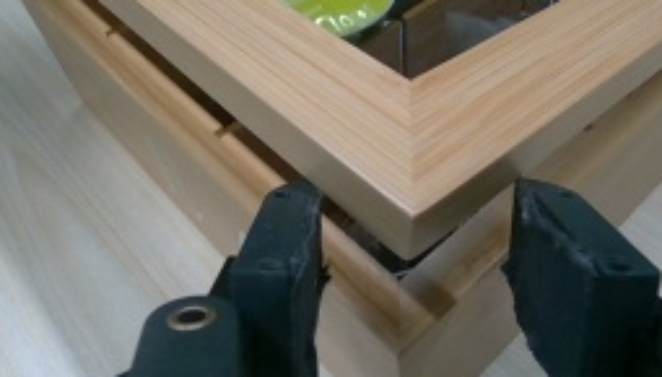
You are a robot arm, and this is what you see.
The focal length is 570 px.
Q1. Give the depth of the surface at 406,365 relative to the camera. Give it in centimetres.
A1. ~11.4 centimetres

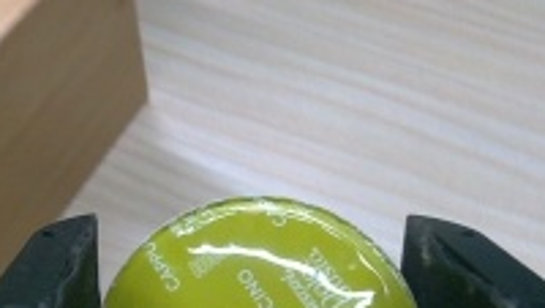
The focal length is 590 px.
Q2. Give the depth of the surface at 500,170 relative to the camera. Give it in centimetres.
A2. ~21.2 centimetres

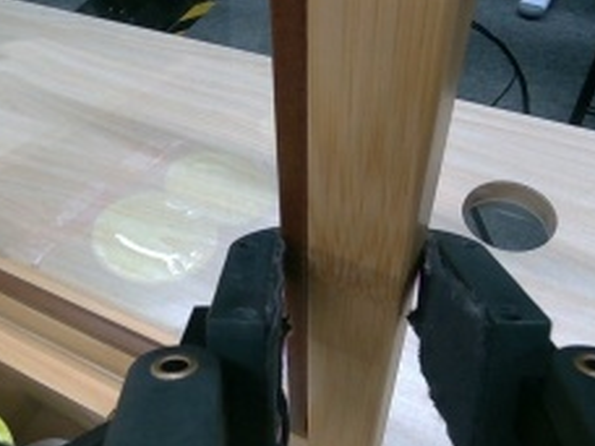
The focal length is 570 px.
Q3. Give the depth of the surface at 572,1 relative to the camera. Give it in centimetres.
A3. ~152.6 centimetres

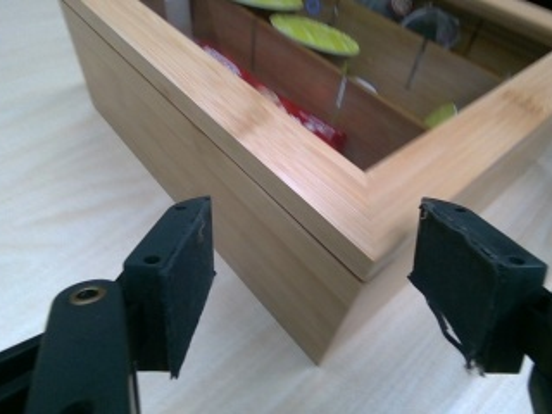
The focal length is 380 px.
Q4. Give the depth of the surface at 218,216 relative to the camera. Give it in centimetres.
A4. ~17.4 centimetres

